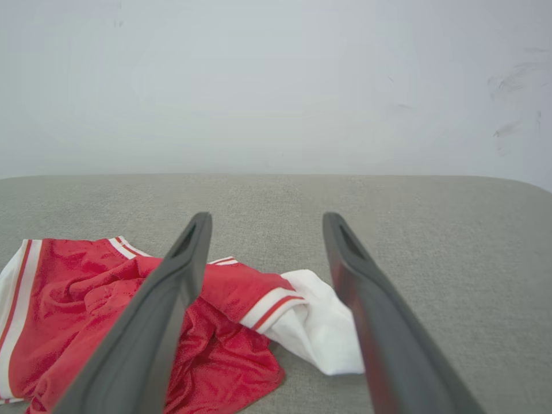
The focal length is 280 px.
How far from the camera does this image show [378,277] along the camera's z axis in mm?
78

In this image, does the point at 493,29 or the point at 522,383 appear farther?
the point at 493,29

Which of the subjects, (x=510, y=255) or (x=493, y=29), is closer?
(x=510, y=255)

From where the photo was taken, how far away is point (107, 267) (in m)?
0.268

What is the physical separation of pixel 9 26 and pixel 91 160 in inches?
12.60

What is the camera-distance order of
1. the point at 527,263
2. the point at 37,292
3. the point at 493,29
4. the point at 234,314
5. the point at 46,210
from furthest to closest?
1. the point at 493,29
2. the point at 46,210
3. the point at 527,263
4. the point at 37,292
5. the point at 234,314

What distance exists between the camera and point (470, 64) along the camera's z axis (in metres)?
0.489

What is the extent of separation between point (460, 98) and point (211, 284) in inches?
22.24

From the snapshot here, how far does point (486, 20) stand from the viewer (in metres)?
0.453

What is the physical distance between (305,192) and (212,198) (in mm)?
135

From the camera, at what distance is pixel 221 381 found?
19.5 cm

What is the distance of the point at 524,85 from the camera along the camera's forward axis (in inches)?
19.46

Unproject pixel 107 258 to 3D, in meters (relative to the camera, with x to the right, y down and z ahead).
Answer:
(-0.172, 0.053, 0.279)

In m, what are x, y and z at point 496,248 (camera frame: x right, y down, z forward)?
(0.230, 0.044, 0.298)

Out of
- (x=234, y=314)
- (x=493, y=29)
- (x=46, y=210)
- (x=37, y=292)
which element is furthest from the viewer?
(x=493, y=29)

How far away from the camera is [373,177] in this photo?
0.452m

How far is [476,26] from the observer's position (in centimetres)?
45.9

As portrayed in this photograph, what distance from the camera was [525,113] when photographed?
1.700 feet

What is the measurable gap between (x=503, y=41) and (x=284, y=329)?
0.591 m

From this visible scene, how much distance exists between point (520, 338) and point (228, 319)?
226 millimetres

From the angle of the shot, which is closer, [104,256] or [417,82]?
[104,256]

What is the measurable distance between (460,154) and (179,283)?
2.130ft

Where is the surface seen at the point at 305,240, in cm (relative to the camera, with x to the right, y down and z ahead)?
(3.3, 3.7, 31.5)
